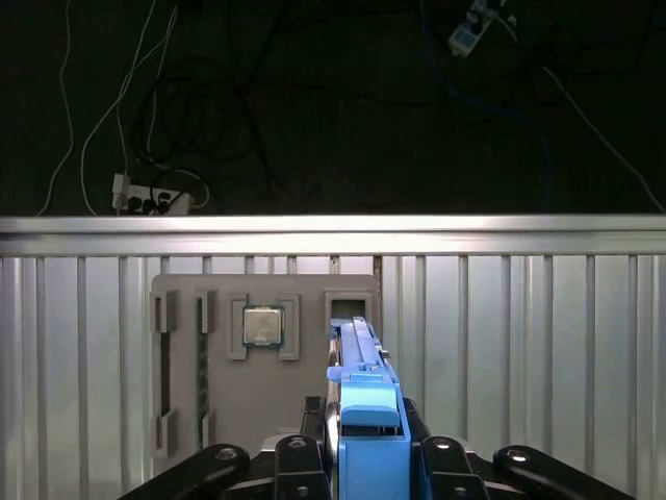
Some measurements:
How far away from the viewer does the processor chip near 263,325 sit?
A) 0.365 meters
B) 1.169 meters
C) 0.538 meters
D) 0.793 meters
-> A
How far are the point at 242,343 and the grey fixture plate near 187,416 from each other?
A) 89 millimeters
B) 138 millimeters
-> A
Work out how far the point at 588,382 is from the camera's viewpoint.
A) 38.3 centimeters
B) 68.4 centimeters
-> A
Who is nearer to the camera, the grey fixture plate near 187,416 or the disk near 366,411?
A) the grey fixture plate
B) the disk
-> B
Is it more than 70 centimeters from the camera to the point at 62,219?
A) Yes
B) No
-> B
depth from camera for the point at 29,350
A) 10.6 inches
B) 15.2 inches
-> B
